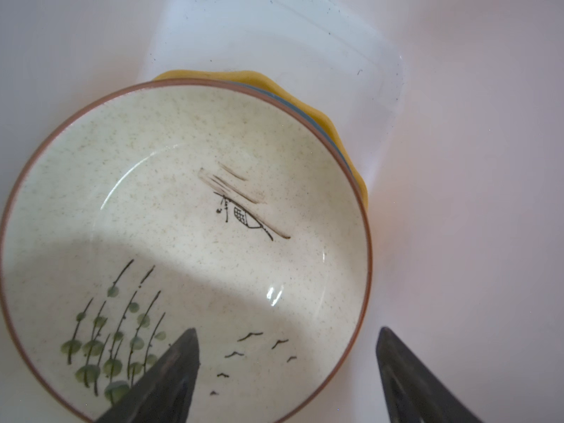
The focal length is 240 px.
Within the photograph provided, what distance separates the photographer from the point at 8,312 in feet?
0.372

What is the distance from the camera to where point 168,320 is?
0.146 m

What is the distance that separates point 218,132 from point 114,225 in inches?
3.04

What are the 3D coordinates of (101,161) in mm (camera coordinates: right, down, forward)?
(-90, -23, 120)

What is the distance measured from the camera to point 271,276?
0.500 feet

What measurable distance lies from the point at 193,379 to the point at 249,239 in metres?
0.072

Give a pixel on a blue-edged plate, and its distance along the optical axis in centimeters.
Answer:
[295, 112], 11.6 centimeters

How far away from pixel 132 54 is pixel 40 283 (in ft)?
0.481

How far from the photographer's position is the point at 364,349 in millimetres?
147

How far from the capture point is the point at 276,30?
0.173 metres

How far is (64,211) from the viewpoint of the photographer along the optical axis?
11.9 centimetres

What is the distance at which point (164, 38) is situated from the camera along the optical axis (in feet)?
0.539

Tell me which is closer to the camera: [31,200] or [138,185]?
[31,200]

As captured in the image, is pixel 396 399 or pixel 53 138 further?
pixel 53 138

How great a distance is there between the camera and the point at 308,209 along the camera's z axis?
0.458 ft

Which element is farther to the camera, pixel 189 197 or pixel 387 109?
pixel 387 109

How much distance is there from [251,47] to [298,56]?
3.5cm

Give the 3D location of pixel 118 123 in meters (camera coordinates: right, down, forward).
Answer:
(-0.076, -0.039, 0.112)

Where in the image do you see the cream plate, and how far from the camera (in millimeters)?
(181,219), 141 millimeters
